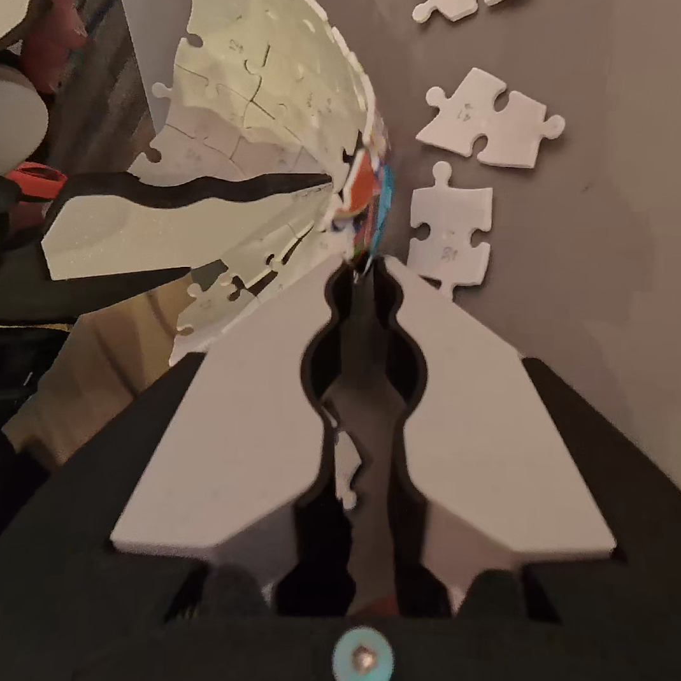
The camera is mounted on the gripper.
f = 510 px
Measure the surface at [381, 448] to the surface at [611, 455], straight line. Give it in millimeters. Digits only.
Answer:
93
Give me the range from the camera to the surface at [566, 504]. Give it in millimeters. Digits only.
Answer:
70
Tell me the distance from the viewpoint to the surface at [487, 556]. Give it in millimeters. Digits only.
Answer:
66
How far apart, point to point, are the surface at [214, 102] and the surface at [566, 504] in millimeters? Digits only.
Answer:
188
